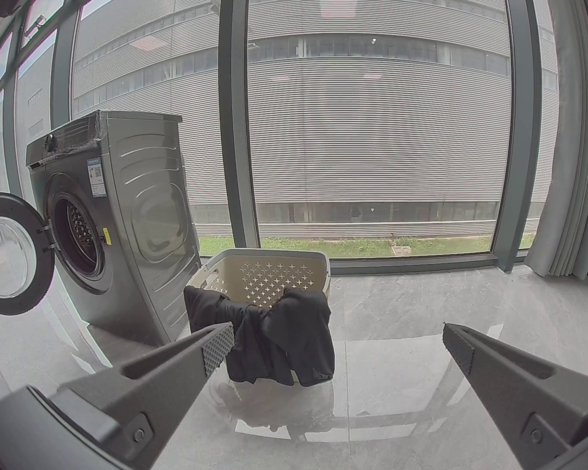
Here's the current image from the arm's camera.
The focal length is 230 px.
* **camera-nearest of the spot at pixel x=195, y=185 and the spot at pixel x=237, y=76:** The spot at pixel x=237, y=76.
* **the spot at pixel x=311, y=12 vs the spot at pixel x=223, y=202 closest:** The spot at pixel x=311, y=12.
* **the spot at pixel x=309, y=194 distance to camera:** 113.3 cm.
